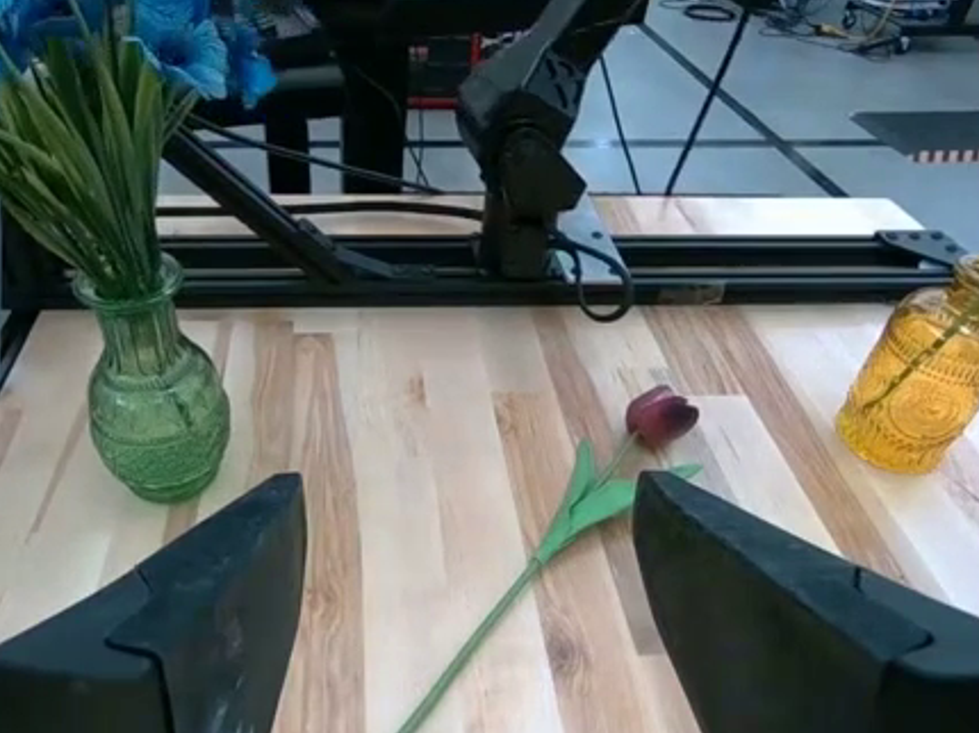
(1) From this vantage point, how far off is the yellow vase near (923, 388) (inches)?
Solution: 16.5 inches
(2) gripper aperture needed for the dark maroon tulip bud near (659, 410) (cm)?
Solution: 3.6 centimeters
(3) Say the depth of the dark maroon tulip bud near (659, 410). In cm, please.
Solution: 44.3 centimeters
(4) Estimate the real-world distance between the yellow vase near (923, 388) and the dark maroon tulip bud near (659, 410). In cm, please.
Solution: 14.7 centimeters
